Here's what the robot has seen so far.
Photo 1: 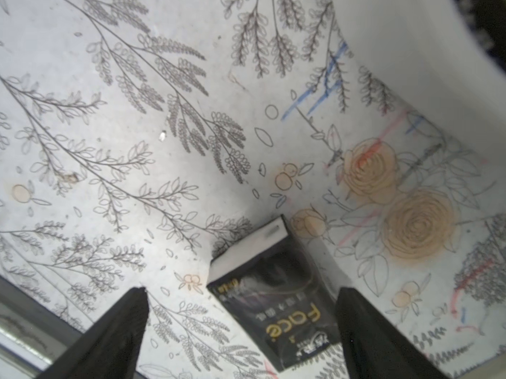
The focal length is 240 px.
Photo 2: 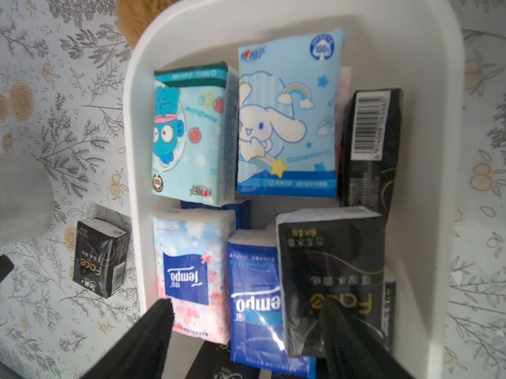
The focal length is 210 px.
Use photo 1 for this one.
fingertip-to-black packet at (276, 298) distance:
22 millimetres
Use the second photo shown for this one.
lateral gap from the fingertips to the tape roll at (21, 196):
left: 236 millimetres
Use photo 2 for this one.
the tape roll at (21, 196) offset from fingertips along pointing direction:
130 millimetres
